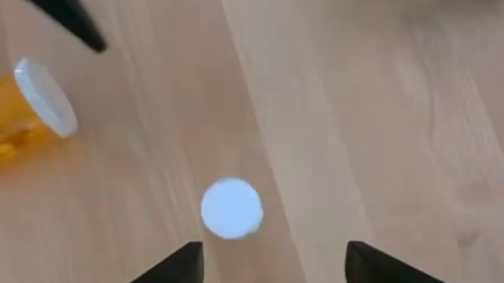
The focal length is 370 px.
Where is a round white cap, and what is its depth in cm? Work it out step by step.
Location: (232, 213)
Edges: (223, 178), (238, 237)
Size in the image = √((238 − 223)² + (237 − 178)²) = 61 px
Real size ≈ 2.6 cm
Depth = focal length × real size ÷ size in the image = 370 × 2.6 ÷ 61 = 15.8 cm
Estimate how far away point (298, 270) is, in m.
0.216
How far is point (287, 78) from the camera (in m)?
0.234
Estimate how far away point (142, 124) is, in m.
0.229
